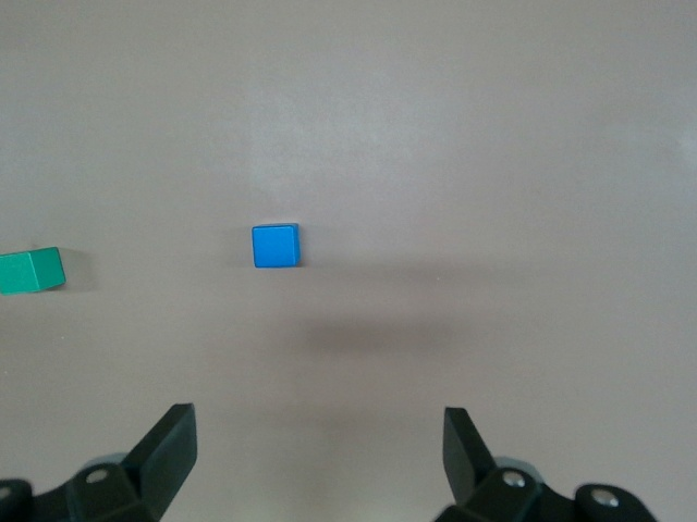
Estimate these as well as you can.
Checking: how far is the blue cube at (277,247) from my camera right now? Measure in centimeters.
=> 51 centimeters, roughly.
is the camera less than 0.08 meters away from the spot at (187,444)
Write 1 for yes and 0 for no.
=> 0
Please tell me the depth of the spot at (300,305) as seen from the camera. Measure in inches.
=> 22 inches from the camera.
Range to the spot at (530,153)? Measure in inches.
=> The depth is 21 inches.
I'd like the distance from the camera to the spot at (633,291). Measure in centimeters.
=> I'd estimate 56 centimeters.
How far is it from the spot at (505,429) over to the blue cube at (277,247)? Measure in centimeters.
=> Best guess: 41 centimeters.
